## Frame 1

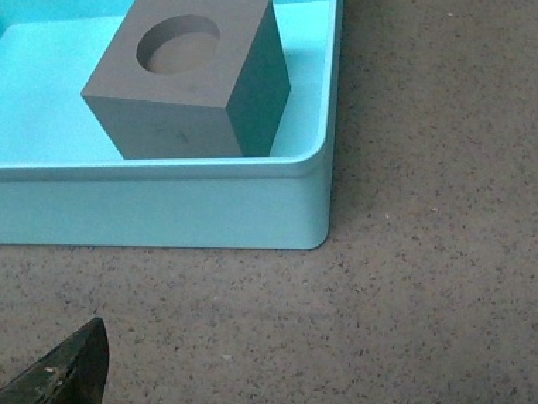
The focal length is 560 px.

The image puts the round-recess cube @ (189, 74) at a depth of 30.9 centimeters.
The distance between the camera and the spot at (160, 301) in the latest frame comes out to 33.1 centimeters.
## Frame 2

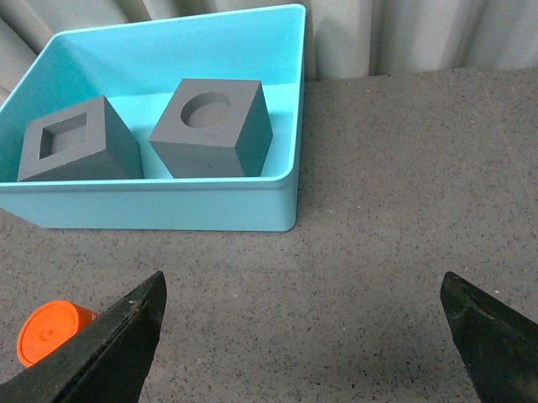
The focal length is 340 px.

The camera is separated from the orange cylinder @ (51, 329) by 23.0 centimeters.
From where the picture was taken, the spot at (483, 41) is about 41.5 centimeters away.
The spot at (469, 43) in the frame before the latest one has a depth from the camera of 39.5 centimeters.
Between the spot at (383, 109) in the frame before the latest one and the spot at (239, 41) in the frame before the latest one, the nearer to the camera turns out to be the spot at (239, 41) in the frame before the latest one.
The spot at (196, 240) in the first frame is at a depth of 33.0 centimeters.
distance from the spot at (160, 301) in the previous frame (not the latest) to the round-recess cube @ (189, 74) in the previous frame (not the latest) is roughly 13.2 centimeters
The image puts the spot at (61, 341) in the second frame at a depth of 22.4 centimeters.
